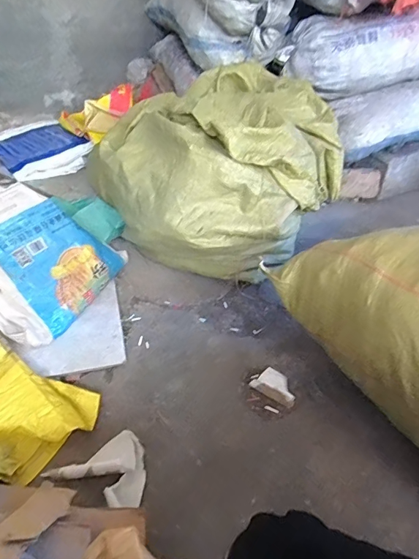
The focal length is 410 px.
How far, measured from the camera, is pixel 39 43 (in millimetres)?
2060

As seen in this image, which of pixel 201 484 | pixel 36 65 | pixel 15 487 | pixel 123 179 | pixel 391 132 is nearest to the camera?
pixel 15 487

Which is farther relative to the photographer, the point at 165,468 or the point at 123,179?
the point at 123,179

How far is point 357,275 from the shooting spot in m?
0.836

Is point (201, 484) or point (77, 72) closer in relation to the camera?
point (201, 484)

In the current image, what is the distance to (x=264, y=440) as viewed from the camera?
0.918 meters

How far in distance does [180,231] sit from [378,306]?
579 millimetres

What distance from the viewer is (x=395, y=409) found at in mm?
788

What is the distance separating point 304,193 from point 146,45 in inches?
59.86

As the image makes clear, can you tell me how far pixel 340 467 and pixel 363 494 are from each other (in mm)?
61

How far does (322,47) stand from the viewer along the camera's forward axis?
57.34 inches

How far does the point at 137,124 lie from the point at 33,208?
49.7cm

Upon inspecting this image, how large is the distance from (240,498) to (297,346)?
43.0 cm

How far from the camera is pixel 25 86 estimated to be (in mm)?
2158

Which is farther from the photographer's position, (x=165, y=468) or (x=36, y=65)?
(x=36, y=65)

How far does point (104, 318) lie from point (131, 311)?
0.272ft

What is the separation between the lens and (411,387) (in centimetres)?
73.5

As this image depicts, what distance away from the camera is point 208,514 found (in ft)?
2.612

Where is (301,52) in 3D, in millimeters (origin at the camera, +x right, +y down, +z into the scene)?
(330, -819, 1474)

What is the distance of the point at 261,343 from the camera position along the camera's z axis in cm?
113.3

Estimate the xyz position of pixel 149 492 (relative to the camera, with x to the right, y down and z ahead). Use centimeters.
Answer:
(-11.8, 41.4, 81.1)

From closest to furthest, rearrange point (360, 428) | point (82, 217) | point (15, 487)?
point (15, 487) → point (360, 428) → point (82, 217)

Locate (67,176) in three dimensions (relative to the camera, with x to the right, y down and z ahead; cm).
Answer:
(-63.1, -45.7, 178.6)
